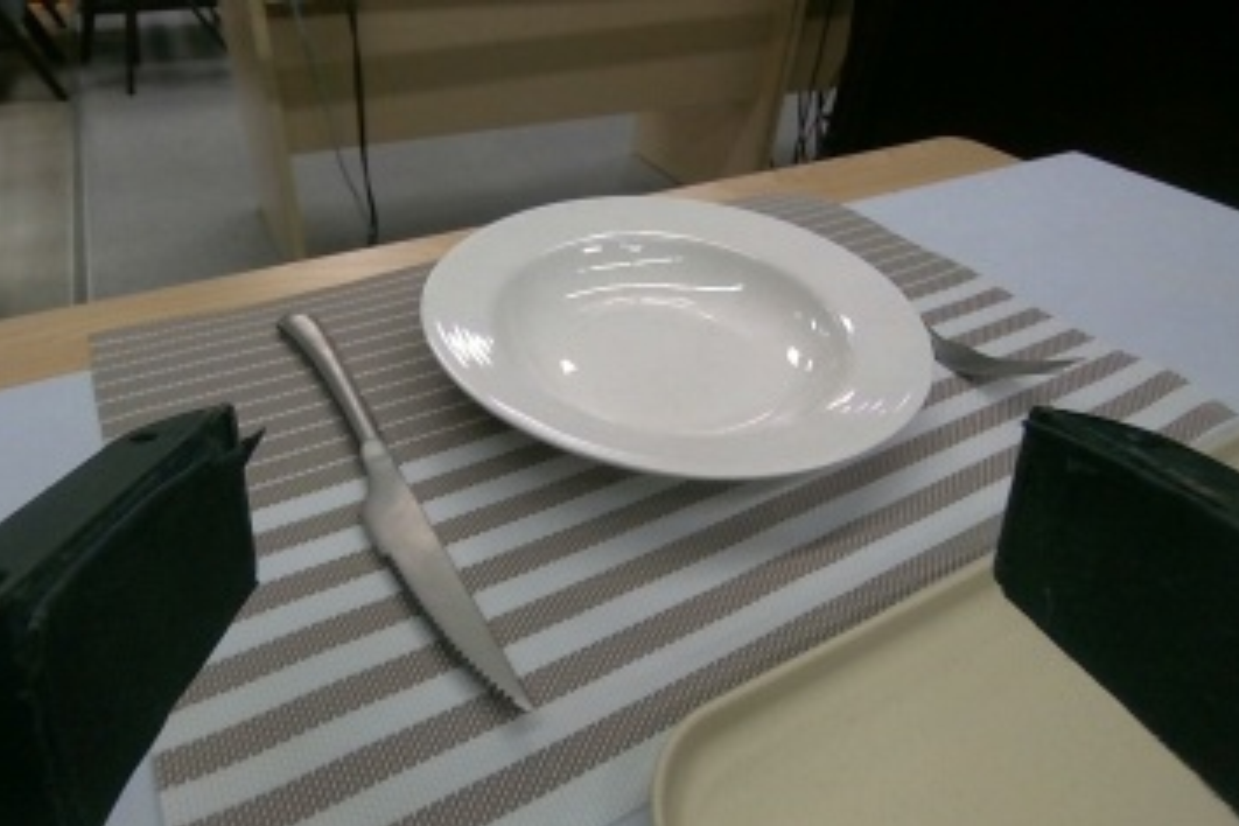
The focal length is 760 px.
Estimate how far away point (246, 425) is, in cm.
31.1
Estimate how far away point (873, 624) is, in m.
0.229
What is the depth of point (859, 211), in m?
0.494
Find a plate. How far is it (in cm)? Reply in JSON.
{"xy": [677, 330], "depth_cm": 36.2}
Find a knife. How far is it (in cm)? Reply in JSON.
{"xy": [404, 526], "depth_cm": 26.5}
